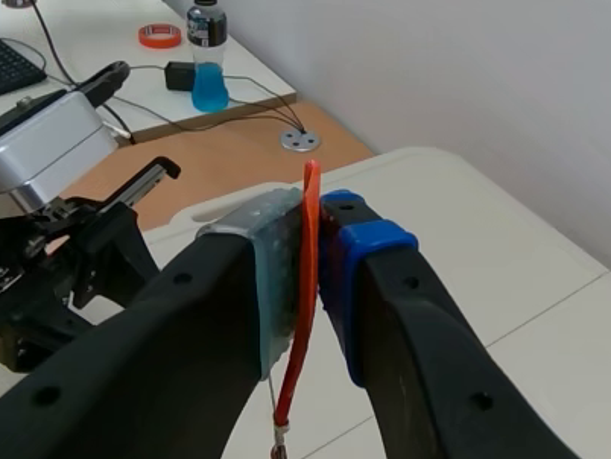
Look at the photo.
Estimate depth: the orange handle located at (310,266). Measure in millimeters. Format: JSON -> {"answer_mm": 119}
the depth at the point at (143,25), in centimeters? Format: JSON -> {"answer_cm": 140}
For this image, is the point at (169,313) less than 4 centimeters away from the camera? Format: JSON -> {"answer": false}
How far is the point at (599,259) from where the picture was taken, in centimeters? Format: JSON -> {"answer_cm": 73}
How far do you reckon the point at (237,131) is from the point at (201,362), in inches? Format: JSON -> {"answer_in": 41}
